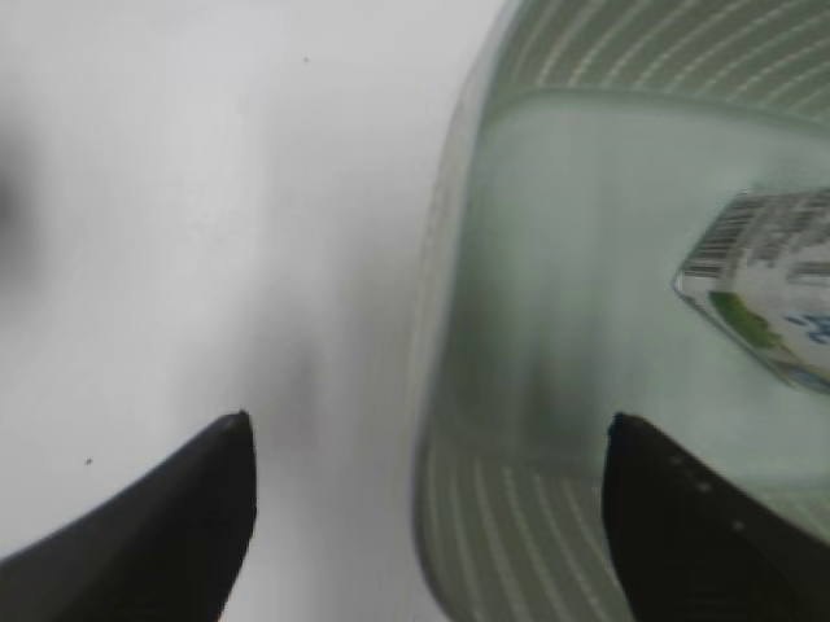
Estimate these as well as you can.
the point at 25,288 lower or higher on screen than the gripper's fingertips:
higher
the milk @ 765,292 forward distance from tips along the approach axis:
6 centimetres
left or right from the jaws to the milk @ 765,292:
right
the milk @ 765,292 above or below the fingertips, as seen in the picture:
above
